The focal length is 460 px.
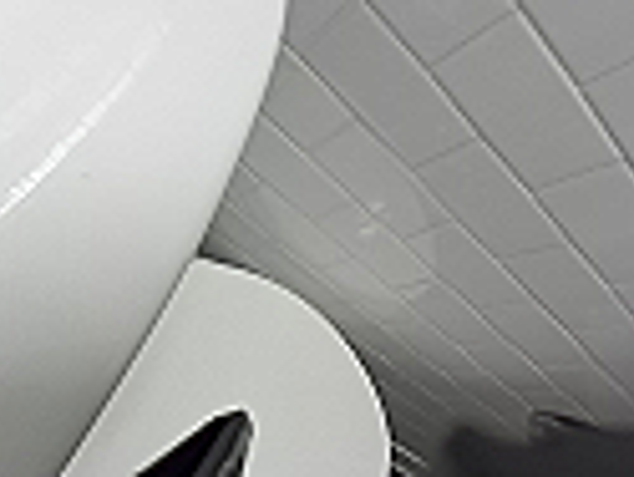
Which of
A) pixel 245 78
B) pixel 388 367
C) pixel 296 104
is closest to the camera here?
pixel 245 78

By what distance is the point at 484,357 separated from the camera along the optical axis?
0.67 m

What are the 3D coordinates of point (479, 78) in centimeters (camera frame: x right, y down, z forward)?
(12.8, -12.6, 36.5)

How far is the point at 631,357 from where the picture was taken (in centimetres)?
55.2

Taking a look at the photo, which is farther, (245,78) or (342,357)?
(342,357)

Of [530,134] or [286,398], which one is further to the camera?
[286,398]

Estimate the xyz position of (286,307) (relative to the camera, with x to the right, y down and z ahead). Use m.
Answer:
(-0.043, 0.096, 0.631)

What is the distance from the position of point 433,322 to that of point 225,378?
29.6 cm

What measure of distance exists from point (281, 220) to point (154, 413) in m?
0.27

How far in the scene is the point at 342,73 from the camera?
1.319 ft

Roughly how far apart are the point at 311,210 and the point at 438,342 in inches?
11.87

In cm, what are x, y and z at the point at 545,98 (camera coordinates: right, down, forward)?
(17.7, -10.8, 35.7)

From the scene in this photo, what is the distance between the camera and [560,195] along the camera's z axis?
1.355ft

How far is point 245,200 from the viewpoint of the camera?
1.886 ft

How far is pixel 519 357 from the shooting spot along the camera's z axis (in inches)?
25.12

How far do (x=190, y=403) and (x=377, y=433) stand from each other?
301 millimetres

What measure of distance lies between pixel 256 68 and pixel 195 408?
392 mm

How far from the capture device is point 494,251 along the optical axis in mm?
492

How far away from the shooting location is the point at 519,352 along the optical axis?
2.053 ft

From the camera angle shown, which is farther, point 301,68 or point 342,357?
point 342,357

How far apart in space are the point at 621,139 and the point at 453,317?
31.9 cm

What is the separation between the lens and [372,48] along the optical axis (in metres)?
0.38

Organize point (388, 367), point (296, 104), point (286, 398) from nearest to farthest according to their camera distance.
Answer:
point (296, 104) < point (286, 398) < point (388, 367)
